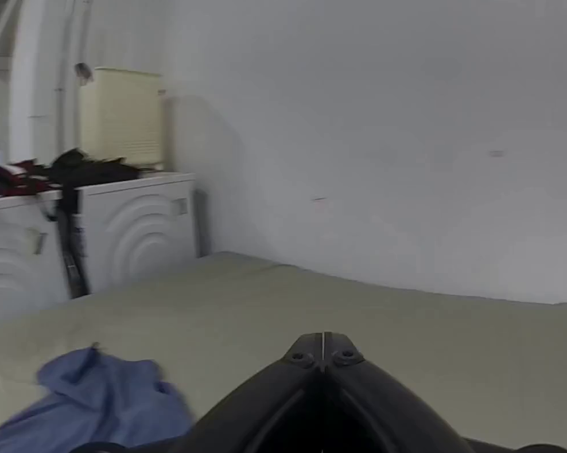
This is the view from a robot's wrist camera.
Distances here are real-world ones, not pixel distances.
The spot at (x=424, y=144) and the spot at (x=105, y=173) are 116.9 cm apart.
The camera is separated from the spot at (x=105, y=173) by 113.9 cm.
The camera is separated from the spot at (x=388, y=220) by 111.2 cm.
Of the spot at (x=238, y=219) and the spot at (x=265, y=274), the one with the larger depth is the spot at (x=238, y=219).
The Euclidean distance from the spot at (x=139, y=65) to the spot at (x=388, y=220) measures 177.3 cm.
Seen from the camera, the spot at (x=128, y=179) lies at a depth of 121.3 cm.
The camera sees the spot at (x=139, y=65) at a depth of 179.2 cm.
